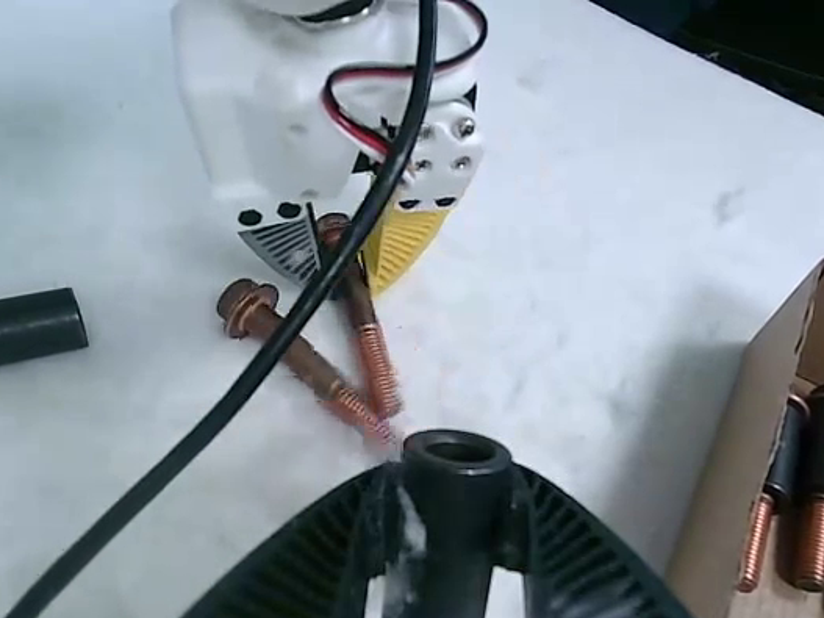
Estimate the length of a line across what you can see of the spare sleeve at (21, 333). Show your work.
Physical span ≈ 1.7 cm
Endpoints: (15, 297), (26, 359)
Span in the image = √((26 - 15)² + (359 - 297)²) = 63 px
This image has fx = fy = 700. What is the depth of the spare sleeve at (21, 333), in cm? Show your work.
Depth = focal length × physical span / span in the image = 700 × 1.7 / 63 = 18.9 cm
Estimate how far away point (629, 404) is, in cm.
24.3
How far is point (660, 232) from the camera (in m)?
0.303
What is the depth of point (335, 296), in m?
0.236
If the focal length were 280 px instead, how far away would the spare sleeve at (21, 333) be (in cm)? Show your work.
Depth = focal length × physical span / span in the image = 280 × 1.7 / 63 = 7.6 cm
